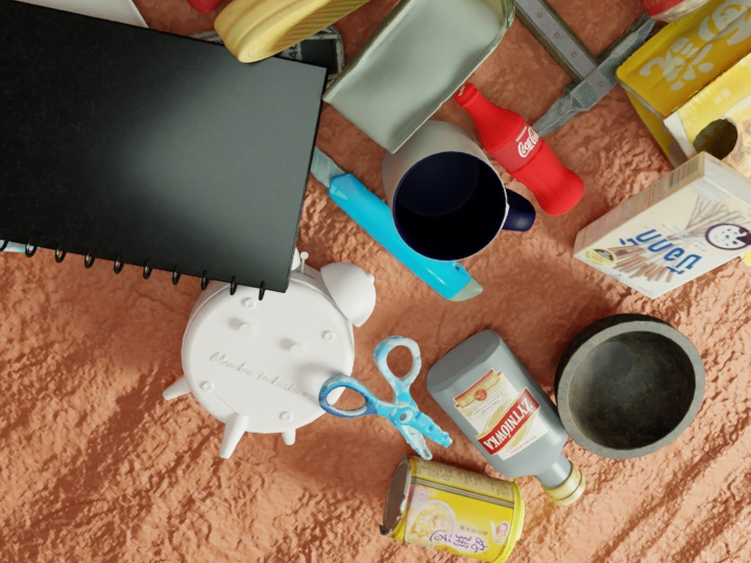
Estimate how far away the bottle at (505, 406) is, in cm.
78.2
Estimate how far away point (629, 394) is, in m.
0.75
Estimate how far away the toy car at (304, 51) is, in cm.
67.1
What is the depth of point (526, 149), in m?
0.68
